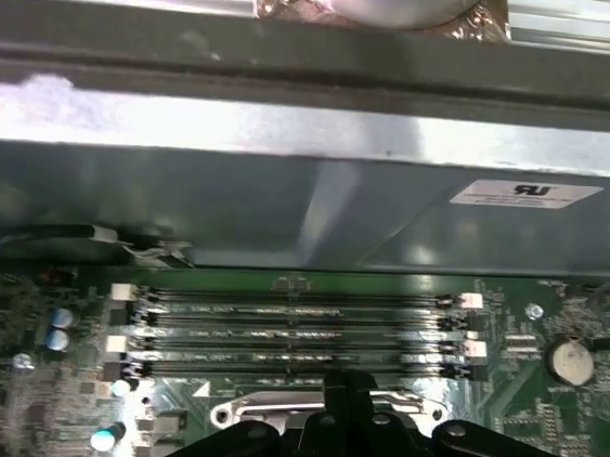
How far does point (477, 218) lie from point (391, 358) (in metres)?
0.099

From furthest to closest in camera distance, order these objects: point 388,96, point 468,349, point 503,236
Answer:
point 468,349 → point 503,236 → point 388,96

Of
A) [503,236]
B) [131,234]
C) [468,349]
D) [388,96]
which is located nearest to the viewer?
[388,96]

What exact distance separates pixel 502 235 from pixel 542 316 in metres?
0.101

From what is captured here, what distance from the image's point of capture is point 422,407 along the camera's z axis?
0.614 ft

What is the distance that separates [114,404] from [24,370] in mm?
39

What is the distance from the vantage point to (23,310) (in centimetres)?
18.5

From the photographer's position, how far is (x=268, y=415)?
178 mm

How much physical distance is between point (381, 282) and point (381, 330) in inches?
0.87

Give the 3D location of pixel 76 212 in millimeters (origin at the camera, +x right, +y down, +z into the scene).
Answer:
(-67, -5, 128)

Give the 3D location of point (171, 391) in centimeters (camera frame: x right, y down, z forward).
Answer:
(-5.6, 6.9, 18.2)

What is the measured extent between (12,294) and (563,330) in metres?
0.253

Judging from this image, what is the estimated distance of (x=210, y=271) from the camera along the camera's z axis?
0.194m

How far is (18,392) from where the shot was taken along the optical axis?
0.177 meters

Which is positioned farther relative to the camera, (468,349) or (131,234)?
(468,349)

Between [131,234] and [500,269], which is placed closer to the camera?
[131,234]

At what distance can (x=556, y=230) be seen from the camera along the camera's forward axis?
12.4 centimetres

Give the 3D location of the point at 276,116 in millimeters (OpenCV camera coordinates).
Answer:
(-3, -14, 54)

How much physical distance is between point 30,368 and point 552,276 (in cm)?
23.5

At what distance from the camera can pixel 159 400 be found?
0.594 feet

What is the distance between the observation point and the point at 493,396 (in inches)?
7.62

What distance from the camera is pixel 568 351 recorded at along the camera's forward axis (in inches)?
7.73
